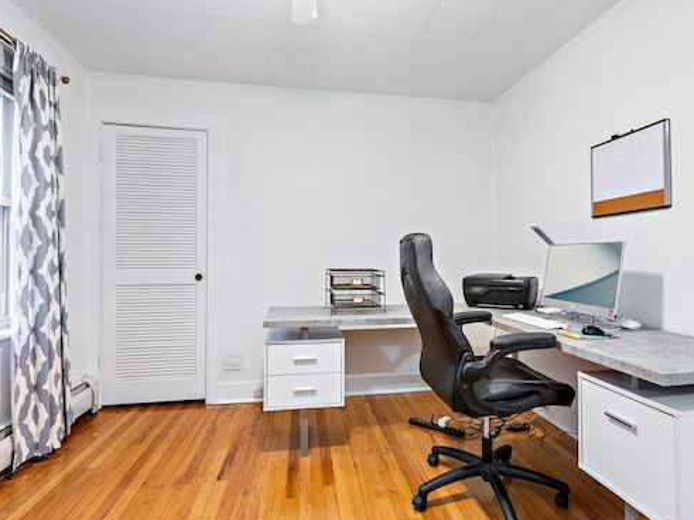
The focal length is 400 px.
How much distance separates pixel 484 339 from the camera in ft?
10.9

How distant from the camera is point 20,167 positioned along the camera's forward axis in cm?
223

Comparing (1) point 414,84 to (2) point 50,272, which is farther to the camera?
(1) point 414,84

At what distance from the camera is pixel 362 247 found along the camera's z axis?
3246mm

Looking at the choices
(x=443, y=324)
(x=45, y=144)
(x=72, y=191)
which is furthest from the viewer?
(x=72, y=191)

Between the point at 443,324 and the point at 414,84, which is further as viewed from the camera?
the point at 414,84

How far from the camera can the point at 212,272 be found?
3105mm

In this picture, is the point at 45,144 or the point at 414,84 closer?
the point at 45,144

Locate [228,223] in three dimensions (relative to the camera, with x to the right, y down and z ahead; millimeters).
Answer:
(-884, -277, 3129)

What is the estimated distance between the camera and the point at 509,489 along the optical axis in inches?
74.0

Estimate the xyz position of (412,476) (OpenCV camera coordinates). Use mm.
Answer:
(328, 1065, 1990)

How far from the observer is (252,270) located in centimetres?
315

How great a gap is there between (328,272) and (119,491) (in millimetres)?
1650

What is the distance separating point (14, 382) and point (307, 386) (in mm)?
1459

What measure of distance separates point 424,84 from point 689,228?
202 cm

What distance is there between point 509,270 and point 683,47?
5.88 ft

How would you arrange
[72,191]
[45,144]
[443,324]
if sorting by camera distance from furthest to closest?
1. [72,191]
2. [45,144]
3. [443,324]

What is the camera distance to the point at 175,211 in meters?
3.09

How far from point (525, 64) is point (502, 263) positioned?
1.48 metres

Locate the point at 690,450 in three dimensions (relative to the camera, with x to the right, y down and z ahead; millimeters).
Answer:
(992, 547, 1104)

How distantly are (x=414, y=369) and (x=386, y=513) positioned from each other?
160cm

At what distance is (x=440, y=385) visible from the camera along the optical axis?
5.58ft

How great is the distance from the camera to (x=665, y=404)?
3.82 feet
